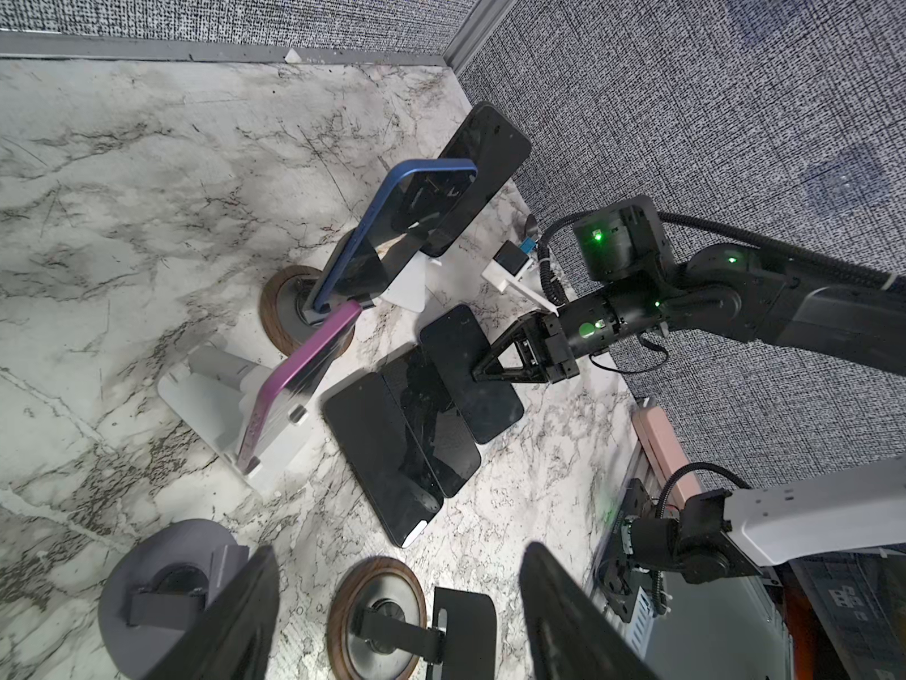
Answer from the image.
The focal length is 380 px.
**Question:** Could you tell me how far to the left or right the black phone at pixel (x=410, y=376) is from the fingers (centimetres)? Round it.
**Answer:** Right 2 cm.

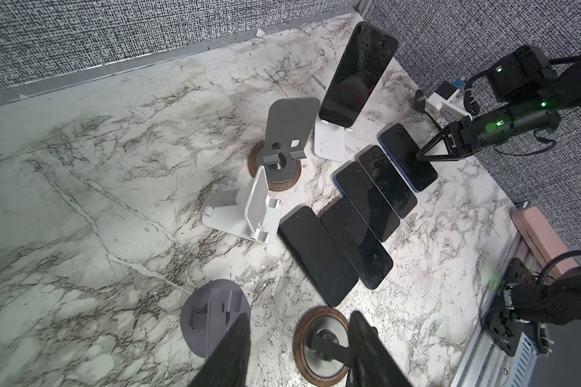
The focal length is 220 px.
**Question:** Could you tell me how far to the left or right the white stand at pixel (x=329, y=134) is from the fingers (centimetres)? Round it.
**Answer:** Right 7 cm.

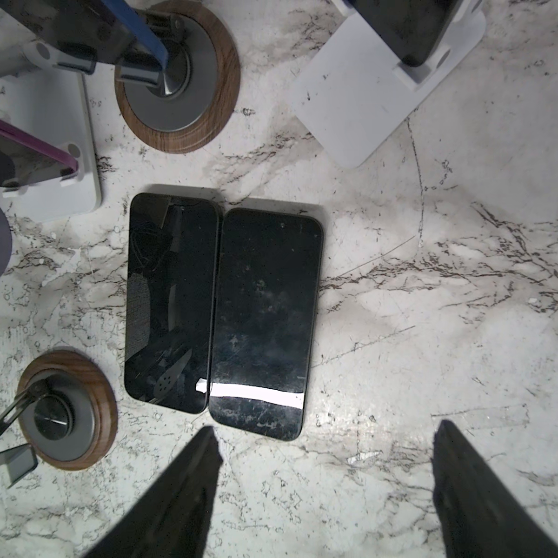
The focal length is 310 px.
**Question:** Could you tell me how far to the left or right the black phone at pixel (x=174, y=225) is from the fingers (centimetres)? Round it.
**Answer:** Left 10 cm.

